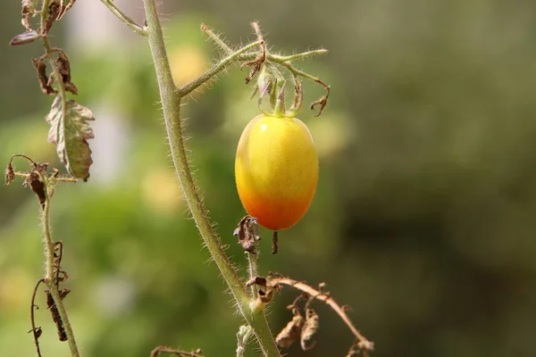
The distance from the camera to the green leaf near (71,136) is 38 centimeters.
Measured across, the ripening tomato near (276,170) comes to 3 centimeters.
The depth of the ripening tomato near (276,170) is 41 centimeters.
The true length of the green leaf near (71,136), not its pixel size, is 3 centimeters.
